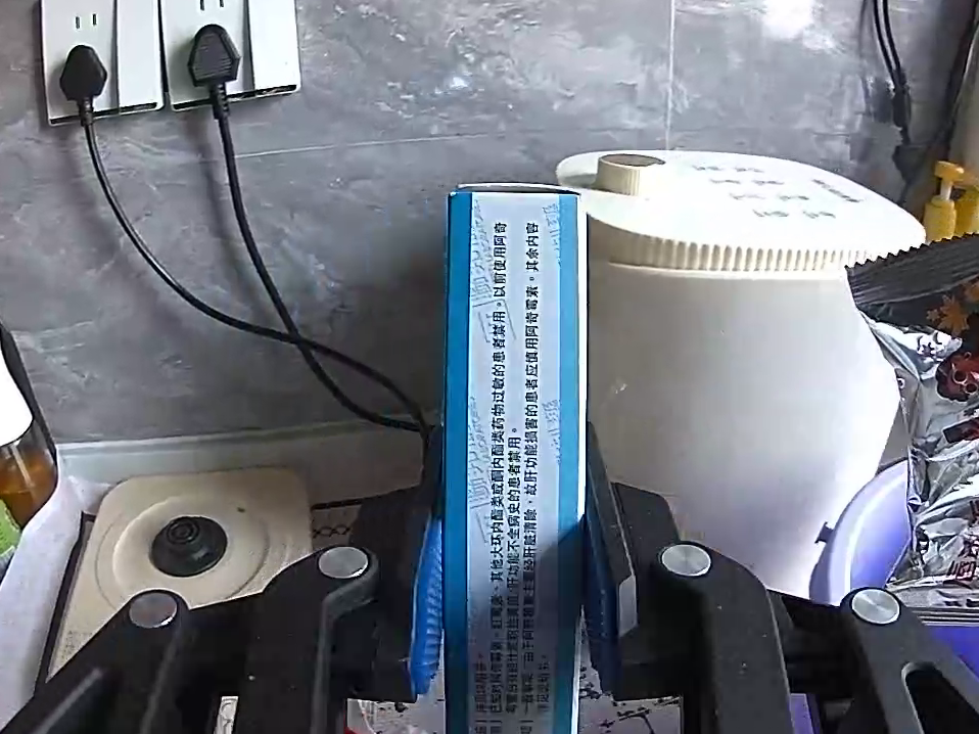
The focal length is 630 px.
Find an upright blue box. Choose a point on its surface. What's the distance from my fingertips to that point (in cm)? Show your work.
Where the fingertips would meet: at (506, 450), depth: about 13.1 cm
Upright blue box: at (515, 470), depth: about 9.1 cm
Ahead = object depth - fingertip depth = 9.1 - 13.1 = -4.0 cm
Right of the fingertips: about 0.1 cm
Down from the fingertips: about -0.7 cm
Distance = sqrt(ahead^2 + right^2 + down^2) = sqrt((-4.0)^2 + 0.1^2 + (-0.7)^2) = 4.1 cm
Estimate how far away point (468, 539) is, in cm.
8.9
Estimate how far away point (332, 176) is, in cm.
39.6
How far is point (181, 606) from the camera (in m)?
0.067
